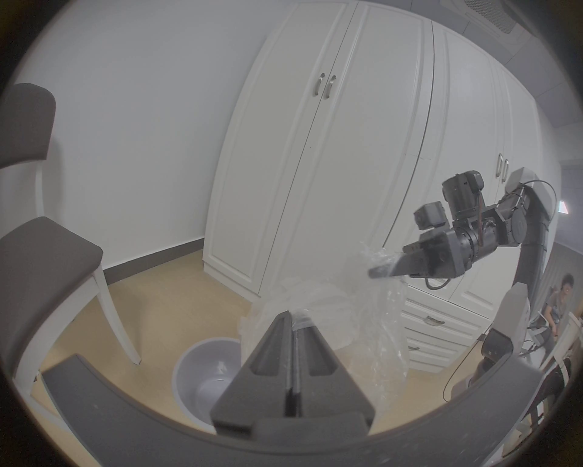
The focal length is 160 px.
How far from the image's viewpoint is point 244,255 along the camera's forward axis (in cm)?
72.8

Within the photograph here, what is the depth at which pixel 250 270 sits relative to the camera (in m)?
0.735

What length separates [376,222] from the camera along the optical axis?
1.675ft

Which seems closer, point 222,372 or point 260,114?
point 222,372

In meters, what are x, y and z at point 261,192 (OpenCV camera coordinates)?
(-0.124, -0.173, 0.635)

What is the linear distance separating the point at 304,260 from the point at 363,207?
306 mm

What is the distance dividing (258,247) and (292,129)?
0.513 m

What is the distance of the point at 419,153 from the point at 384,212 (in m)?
0.251

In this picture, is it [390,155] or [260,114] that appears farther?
[260,114]

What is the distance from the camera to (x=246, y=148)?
61.9 cm

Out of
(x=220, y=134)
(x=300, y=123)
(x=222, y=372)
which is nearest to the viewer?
(x=222, y=372)

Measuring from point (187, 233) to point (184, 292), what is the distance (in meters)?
0.395

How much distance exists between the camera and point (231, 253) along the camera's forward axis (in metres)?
0.755

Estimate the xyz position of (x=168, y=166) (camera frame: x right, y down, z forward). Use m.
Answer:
(-0.604, -0.334, 0.615)

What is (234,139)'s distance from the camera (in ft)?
2.068

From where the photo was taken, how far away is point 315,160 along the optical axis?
1.768 ft

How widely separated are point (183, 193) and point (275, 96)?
2.259ft

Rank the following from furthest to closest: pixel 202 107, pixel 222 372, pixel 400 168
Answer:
pixel 202 107 > pixel 400 168 > pixel 222 372

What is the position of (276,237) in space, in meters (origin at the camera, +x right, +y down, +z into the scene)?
(-0.061, 0.014, 0.651)

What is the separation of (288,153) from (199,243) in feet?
2.927

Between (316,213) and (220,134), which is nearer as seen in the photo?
(316,213)

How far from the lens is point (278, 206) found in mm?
622

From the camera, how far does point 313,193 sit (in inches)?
22.33
